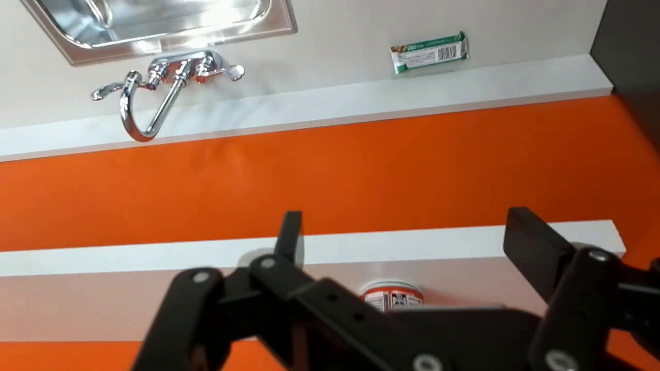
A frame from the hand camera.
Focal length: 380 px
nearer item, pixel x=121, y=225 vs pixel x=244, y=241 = pixel x=244, y=241
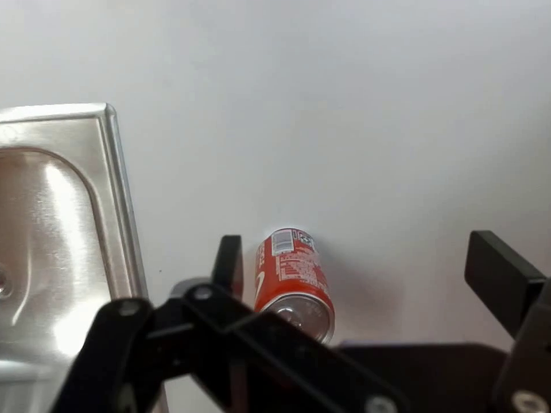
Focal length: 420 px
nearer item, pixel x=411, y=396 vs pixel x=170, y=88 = pixel x=411, y=396
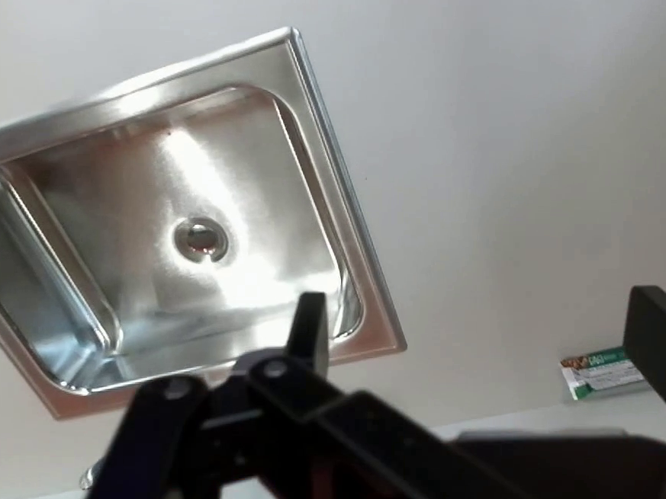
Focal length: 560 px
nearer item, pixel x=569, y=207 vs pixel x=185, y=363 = pixel x=569, y=207
